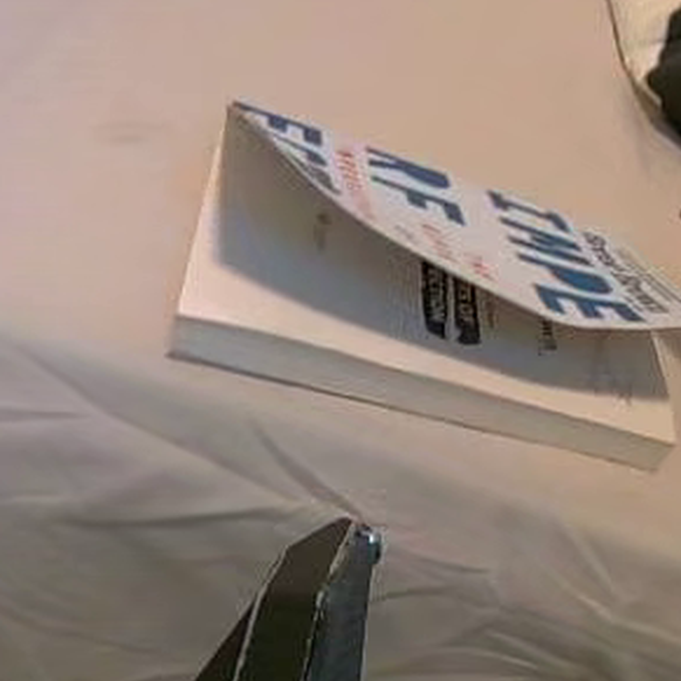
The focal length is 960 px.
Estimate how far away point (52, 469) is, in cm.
31.0
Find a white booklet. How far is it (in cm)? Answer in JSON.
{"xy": [354, 274], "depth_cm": 35.6}
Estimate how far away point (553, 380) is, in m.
0.355
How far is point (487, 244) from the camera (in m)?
0.362
